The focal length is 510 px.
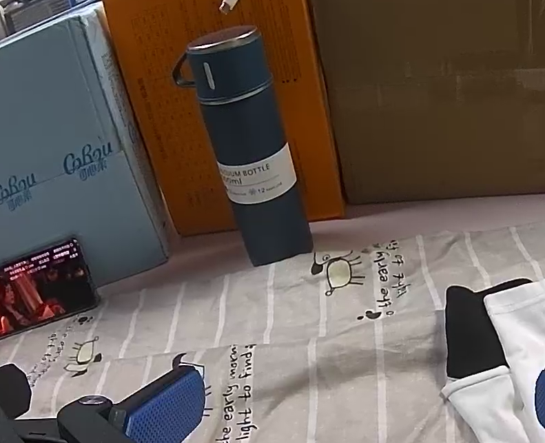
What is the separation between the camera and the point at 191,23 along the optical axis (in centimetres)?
46.3

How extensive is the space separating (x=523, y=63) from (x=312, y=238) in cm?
27.0

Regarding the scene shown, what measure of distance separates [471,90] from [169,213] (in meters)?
0.354

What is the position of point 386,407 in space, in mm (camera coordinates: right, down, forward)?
(73, 124, 320)

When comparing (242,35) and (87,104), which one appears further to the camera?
(87,104)

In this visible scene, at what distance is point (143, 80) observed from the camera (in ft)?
1.652

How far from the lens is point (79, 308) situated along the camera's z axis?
0.520 m

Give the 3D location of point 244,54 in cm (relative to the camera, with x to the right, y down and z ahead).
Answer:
(-2.5, -13.1, 39.1)

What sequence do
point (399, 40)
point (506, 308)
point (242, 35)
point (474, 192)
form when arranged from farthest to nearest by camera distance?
point (474, 192)
point (399, 40)
point (242, 35)
point (506, 308)

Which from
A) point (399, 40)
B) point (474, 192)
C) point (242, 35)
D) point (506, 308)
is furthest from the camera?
point (474, 192)

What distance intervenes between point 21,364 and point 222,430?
0.819ft

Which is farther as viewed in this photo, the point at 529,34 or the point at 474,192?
the point at 474,192

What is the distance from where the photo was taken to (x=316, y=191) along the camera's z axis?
533 millimetres

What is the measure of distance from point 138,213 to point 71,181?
0.078m

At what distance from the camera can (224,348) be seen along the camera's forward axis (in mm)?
388

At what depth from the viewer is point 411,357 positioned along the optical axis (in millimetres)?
341

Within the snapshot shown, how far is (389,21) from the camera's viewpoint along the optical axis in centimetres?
43.5

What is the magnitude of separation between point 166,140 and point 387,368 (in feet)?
1.087

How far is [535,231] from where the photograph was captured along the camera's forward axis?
437 mm

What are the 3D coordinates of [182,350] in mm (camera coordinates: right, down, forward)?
(-80, 109, 431)

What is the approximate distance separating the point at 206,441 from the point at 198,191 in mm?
295

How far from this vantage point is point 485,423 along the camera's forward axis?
0.919ft
